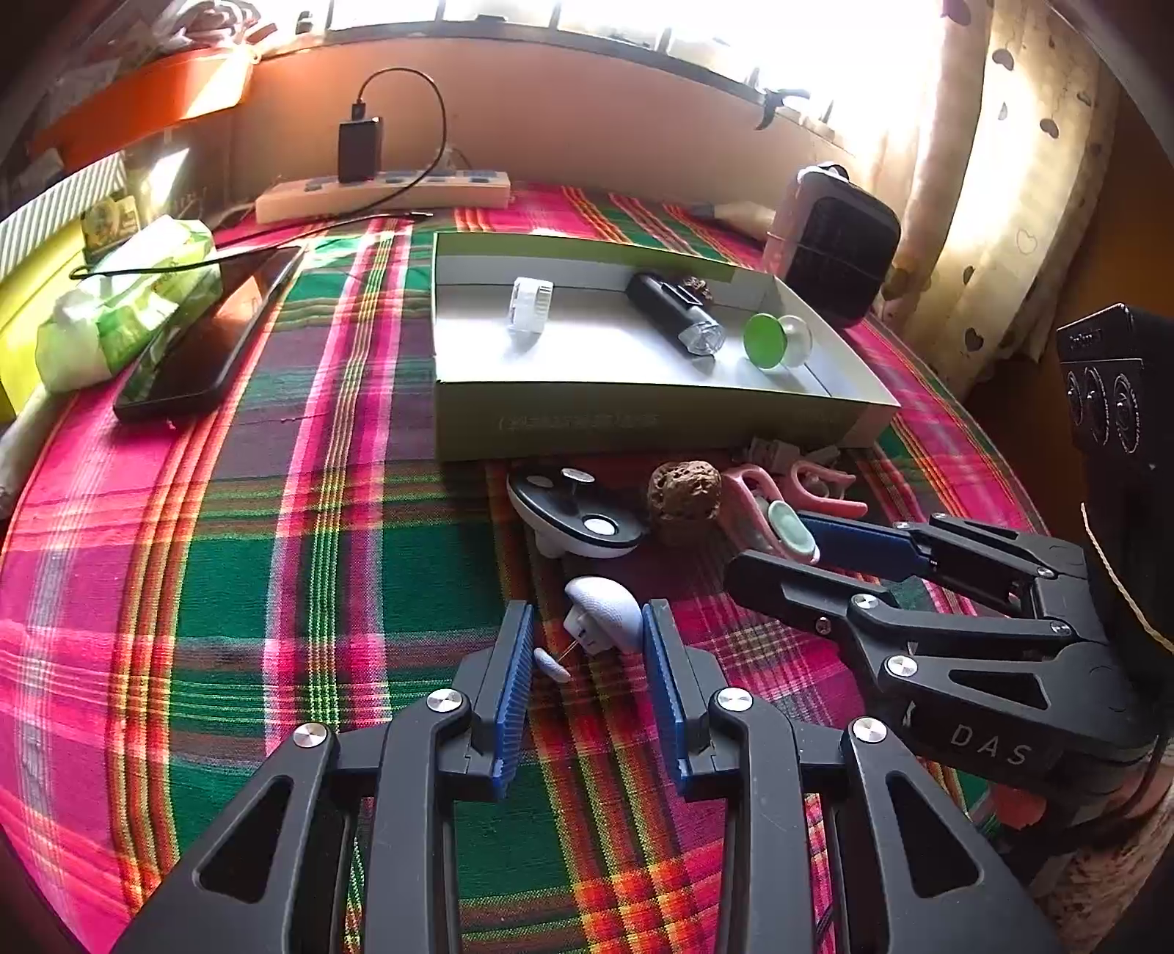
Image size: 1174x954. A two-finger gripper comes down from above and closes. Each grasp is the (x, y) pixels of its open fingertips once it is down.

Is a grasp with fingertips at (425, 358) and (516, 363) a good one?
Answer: No

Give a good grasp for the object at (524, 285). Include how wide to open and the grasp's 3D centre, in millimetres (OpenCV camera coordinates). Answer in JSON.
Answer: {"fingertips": [[486, 323], [565, 328]], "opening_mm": 41, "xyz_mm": [-30, -87, 214]}

